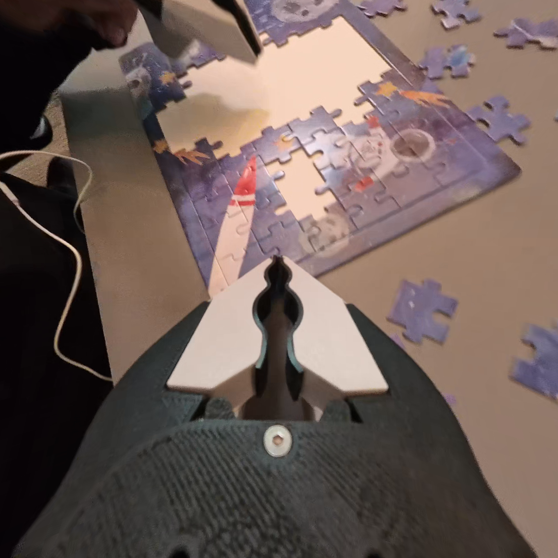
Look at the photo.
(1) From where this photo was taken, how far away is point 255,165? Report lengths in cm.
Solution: Approximately 18.2 cm.
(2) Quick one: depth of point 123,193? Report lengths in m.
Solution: Approximately 0.195 m.
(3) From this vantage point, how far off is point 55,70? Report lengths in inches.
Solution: Approximately 8.3 in.
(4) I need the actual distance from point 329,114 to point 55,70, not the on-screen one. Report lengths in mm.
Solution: Approximately 248 mm.
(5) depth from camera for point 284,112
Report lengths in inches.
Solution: Approximately 7.5 in.
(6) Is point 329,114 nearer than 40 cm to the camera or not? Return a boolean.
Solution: True
